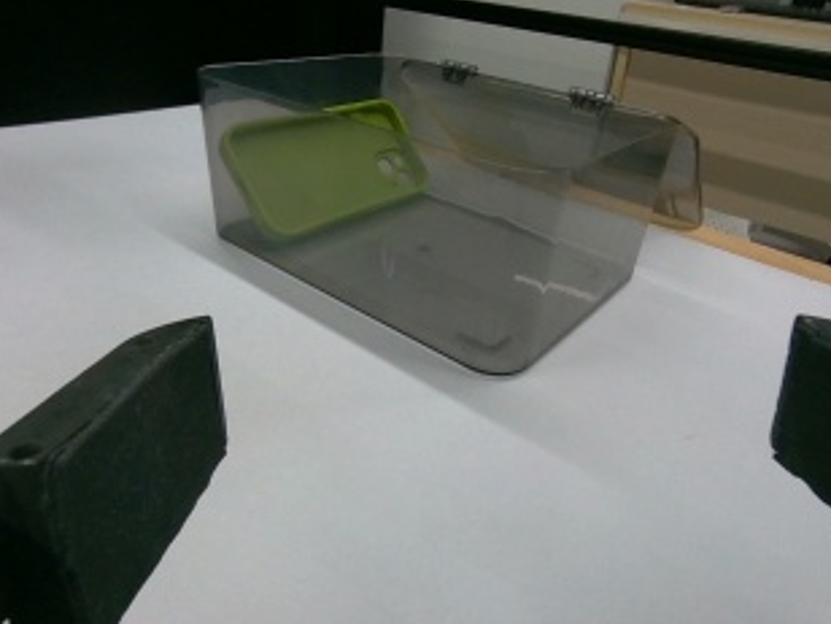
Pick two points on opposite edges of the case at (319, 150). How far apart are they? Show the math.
True size ≈ 5.3 cm
Endpoints: (307, 113), (343, 220)
Apparent size = sqrt((343 - 307)^2 + (220 - 113)^2) = 113 px
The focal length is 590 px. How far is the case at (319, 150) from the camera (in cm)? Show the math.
Distance = focal length * true size / apparent size = 590 * 5.3 / 113 = 27.7 cm
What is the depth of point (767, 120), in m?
1.291
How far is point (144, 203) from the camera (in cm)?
40.2
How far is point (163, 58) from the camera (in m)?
1.136
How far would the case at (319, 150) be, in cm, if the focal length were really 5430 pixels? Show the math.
Distance = focal length * true size / apparent size = 5430 * 5.3 / 113 = 254.7 cm
